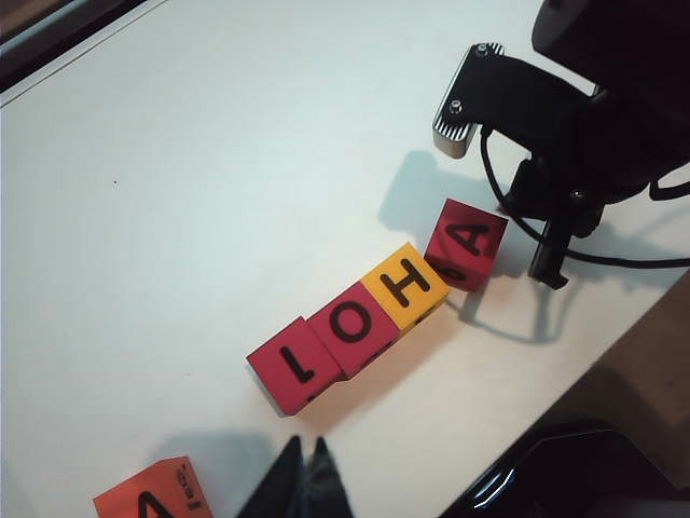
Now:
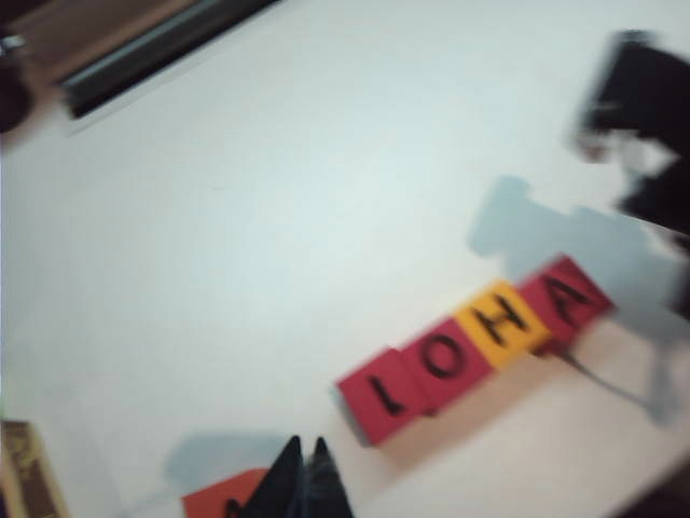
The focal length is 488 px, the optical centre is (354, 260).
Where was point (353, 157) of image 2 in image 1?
[251, 134]
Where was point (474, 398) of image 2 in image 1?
[384, 358]
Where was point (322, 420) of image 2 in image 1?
[239, 397]
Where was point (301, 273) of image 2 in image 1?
[206, 255]
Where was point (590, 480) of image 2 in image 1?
[491, 419]
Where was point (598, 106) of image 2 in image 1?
moved
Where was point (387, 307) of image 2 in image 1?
[296, 280]
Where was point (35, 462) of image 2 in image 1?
out of view
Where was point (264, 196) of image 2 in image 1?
[161, 180]
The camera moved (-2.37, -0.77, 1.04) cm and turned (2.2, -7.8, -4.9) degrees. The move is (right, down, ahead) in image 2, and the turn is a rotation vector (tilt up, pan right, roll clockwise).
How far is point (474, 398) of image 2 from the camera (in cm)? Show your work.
Match in image 1: (384, 358)
Lens distortion: small
Corrected for the turn = (384, 358) rotated by (-2.2, 7.8, 4.9) degrees = (443, 385)
Disparity in x = 443 - 474 = -31 px
Pixels from centre = 443 - 354 = 89 px
Depth = (focal length · move right - pixels from centre · move ahead) / disparity = (488 · (-2.37) - 89 · 1.04) / (-31) = (-1156.56 - 92.56) / (-31) = -1249.12 / (-31) = 40.3 cm
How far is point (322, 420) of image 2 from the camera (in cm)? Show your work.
Match in image 1: (239, 397)
Lens distortion: small
Corrected for the turn = (239, 397) rotated by (-2.2, 7.8, 4.9) degrees = (295, 406)
Disparity in x = 295 - 322 = -27 px
Pixels from centre = 295 - 354 = -59 px
Depth = (focal length · move right - pixels from centre · move ahead) / disparity = (488 · (-2.37) - (-59) · 1.04) / (-27) = (-1156.56 - (-61.36)) / (-27) = -1095.2 / (-27) = 40.6 cm
